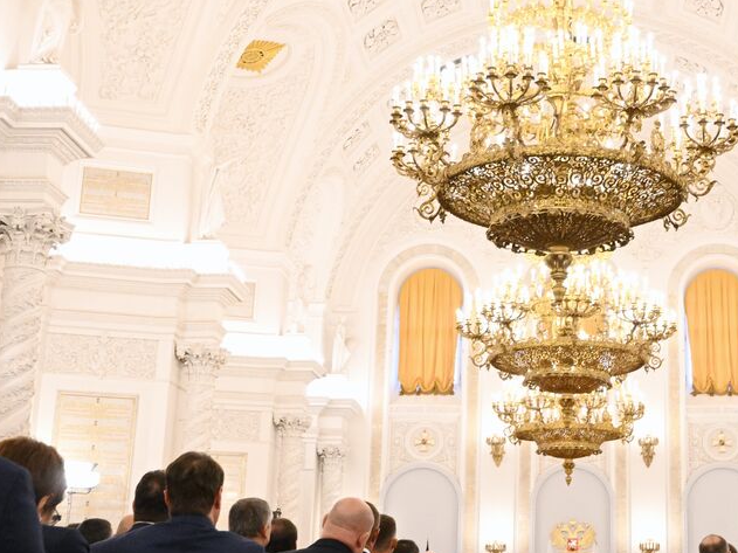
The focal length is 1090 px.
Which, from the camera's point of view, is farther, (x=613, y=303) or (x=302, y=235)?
(x=302, y=235)

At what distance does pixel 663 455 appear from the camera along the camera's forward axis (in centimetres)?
2139

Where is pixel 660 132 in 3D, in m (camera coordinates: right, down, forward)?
(1.87, -0.93, 6.91)

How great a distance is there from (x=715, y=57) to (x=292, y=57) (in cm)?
687

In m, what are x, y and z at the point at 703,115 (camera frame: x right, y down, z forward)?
(2.15, -1.05, 6.90)

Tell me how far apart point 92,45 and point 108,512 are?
17.6ft

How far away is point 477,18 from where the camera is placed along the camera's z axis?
18.4 m

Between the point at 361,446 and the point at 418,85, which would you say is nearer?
the point at 418,85

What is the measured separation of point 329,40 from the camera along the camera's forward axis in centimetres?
1702

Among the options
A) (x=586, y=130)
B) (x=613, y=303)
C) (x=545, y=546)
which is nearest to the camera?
(x=586, y=130)

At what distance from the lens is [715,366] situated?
21939mm

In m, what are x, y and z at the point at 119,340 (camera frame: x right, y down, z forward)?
(-2.73, 0.74, 12.75)

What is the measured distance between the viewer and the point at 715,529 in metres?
20.9

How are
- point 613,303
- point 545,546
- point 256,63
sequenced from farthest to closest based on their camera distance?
1. point 545,546
2. point 256,63
3. point 613,303

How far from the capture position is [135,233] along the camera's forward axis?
523 inches

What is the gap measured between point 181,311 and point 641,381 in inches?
464

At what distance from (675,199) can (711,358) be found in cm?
1586

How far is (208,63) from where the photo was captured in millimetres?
13645

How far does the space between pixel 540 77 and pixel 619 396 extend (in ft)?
29.2

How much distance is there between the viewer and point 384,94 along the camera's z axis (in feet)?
61.3

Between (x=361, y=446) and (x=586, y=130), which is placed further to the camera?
(x=361, y=446)

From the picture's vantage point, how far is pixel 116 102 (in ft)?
44.5

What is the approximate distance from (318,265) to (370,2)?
207 inches
